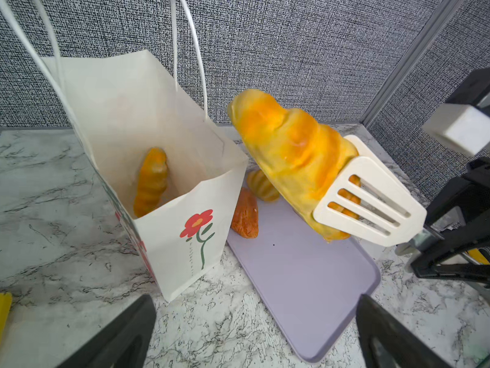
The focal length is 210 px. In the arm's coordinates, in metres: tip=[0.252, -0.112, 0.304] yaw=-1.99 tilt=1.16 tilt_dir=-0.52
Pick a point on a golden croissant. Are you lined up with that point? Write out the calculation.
Golden croissant: at (300, 152)
Spot straight below the gripper: (205, 350)
Gap right in the image: about 0.025 m
Gap up in the image: about 0.077 m
Image right, in the arm's axes = (cos(yaw), sin(yaw)) = (cos(-1.99), sin(-1.99)) = (-0.407, -0.913)
Image up, in the arm's axes = (-sin(yaw), cos(yaw)) = (0.913, -0.407)
Move = gap right * image right + gap up * image up = 0.025 * (-0.407, -0.913) + 0.077 * (0.913, -0.407) = (0.060, -0.054) m
Goal = tip + move = (0.252, -0.112) + (0.060, -0.054) = (0.312, -0.166) m
Length of the move = sqrt(0.060^2 + (-0.054)^2) = 0.081 m
Lined up (within 0.02 m)? 0.081 >= 0.02, so no
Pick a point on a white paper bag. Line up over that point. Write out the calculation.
White paper bag: at (131, 113)
Spot straight below the gripper: (205, 350)
Gap right in the image: about -0.157 m
Gap up in the image: about 0.251 m
Image right, in the arm's axes = (cos(yaw), sin(yaw)) = (cos(-1.99), sin(-1.99)) = (-0.407, -0.913)
Image up, in the arm's axes = (-sin(yaw), cos(yaw)) = (0.913, -0.407)
Move = gap right * image right + gap up * image up = -0.157 * (-0.407, -0.913) + 0.251 * (0.913, -0.407) = (0.293, 0.041) m
Goal = tip + move = (0.252, -0.112) + (0.293, 0.041) = (0.545, -0.071) m
Length of the move = sqrt(0.293^2 + 0.041^2) = 0.296 m
Lined up to begin with (within 0.02 m)? 0.296 >= 0.02, so no
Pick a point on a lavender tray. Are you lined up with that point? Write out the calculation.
Lavender tray: at (310, 277)
Spot straight below the gripper: (205, 350)
Gap right in the image: about 0.197 m
Gap up in the image: about 0.114 m
Image right, in the arm's axes = (cos(yaw), sin(yaw)) = (cos(-1.99), sin(-1.99)) = (-0.407, -0.913)
Image up, in the arm's axes = (-sin(yaw), cos(yaw)) = (0.913, -0.407)
Move = gap right * image right + gap up * image up = 0.197 * (-0.407, -0.913) + 0.114 * (0.913, -0.407) = (0.024, -0.226) m
Goal = tip + move = (0.252, -0.112) + (0.024, -0.226) = (0.276, -0.338) m
Length of the move = sqrt(0.024^2 + (-0.226)^2) = 0.227 m
Lined up (within 0.02 m)? 0.227 >= 0.02, so no
